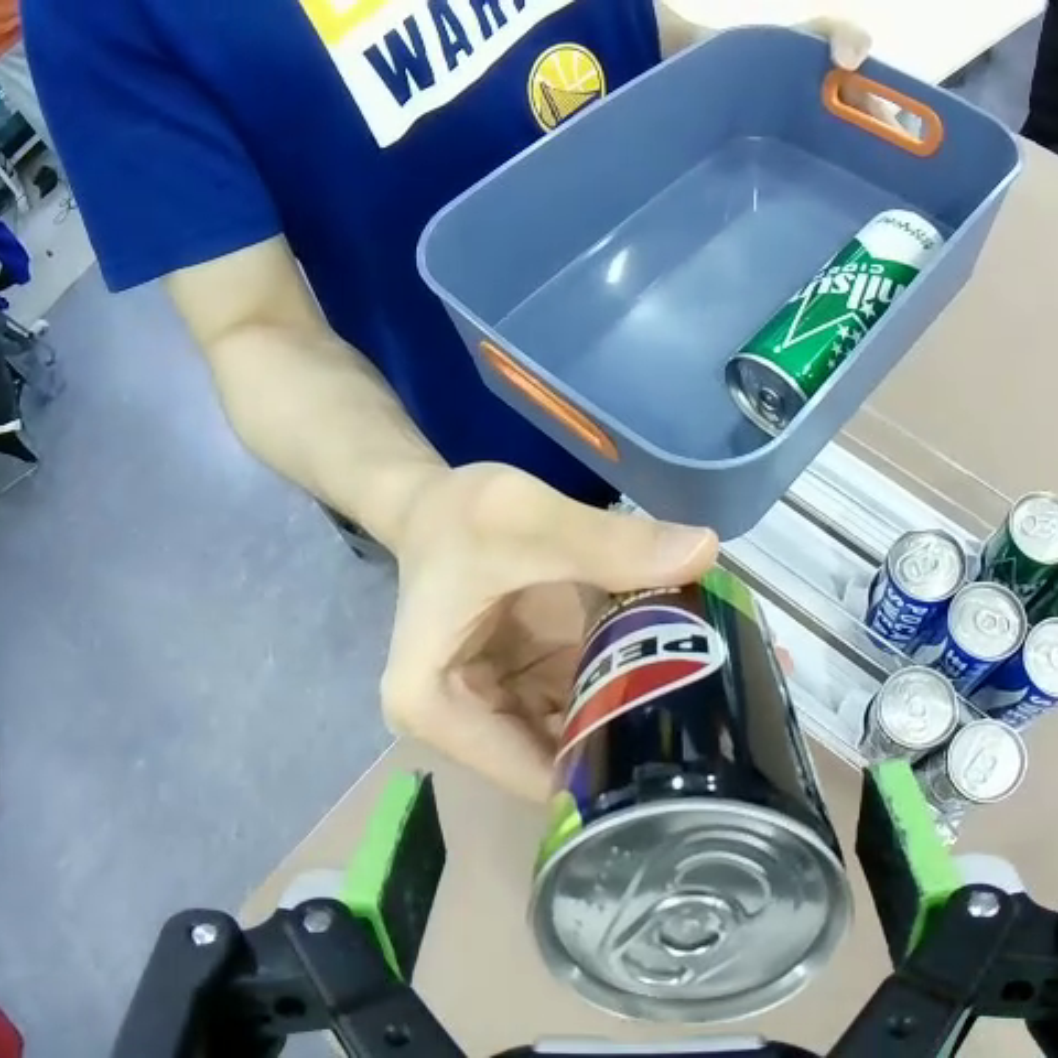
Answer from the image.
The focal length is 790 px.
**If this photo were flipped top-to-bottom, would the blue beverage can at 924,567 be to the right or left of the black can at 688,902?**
Right

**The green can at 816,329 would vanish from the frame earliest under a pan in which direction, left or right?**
Left

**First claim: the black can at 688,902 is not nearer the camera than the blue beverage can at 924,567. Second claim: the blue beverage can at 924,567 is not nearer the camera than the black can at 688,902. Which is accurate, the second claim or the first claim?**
The second claim

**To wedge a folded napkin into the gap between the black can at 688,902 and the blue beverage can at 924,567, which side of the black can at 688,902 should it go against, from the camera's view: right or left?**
Right

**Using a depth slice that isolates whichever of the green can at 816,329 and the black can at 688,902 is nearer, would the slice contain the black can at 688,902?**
Yes

